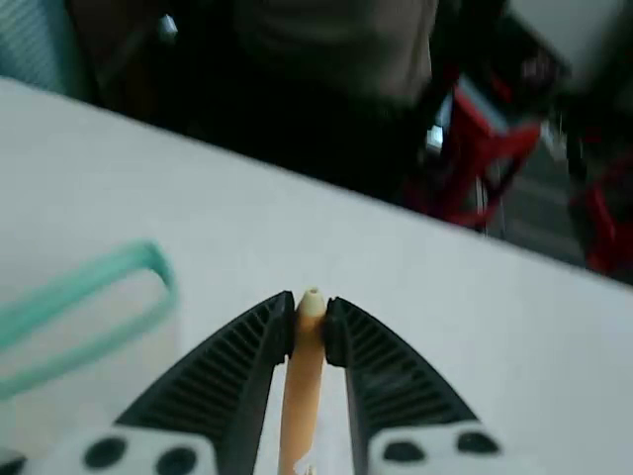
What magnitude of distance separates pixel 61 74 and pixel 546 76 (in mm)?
1215

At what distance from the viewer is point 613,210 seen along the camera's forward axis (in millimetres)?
1794

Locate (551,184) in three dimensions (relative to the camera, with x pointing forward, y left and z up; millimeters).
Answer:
(1920, -958, 228)

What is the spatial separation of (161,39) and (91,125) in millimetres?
318

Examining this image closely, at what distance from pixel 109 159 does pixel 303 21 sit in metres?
0.414

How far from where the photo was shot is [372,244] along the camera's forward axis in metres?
0.476

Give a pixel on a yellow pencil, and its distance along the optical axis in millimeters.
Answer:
[301, 375], 144 millimeters

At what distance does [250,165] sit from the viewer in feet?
1.594

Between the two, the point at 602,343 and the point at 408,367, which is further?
the point at 602,343

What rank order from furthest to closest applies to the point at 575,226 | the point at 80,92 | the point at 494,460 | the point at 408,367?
the point at 575,226 → the point at 80,92 → the point at 408,367 → the point at 494,460

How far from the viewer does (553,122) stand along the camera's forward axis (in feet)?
7.257

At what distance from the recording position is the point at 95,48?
1.131 metres

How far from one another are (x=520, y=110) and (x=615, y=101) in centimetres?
114.3

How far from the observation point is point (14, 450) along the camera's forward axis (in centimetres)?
29.9

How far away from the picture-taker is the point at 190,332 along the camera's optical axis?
375 mm

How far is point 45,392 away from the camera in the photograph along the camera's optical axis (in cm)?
32.3

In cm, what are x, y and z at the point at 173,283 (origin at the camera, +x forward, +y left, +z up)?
(39.3, 13.6, -4.0)

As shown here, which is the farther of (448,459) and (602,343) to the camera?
(602,343)

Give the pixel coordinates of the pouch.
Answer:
(89, 298)
